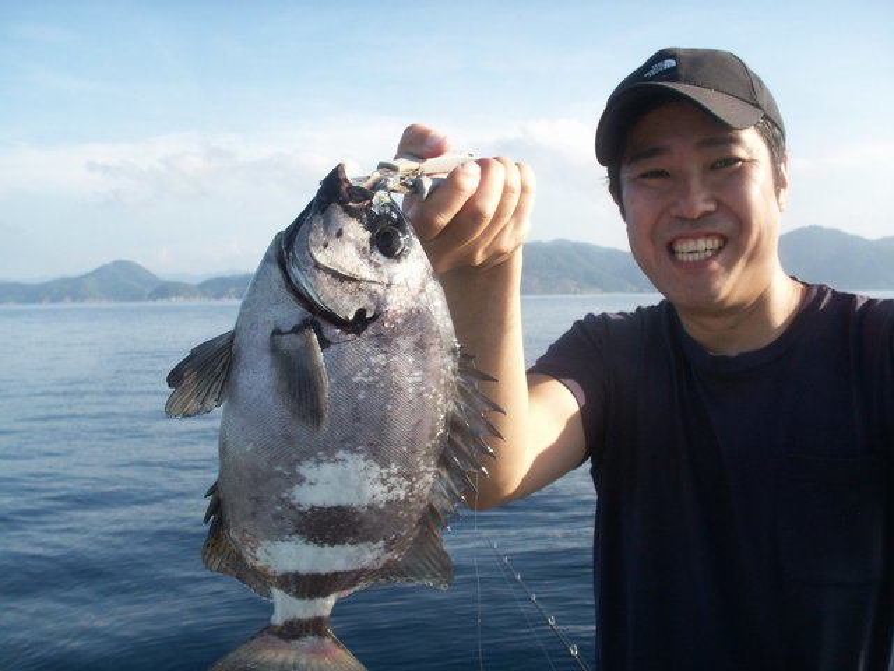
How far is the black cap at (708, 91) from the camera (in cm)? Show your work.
Endpoints: (594, 145), (781, 113)
True size ~ 18.3 cm
Size in pixels = sqrt((781 - 594)**2 + (145 - 113)**2) = 190 px
Focal length ~ 950 px
Distance = focal length * true size / size in pixels = 950 * 18.3 / 190 = 91.5 cm
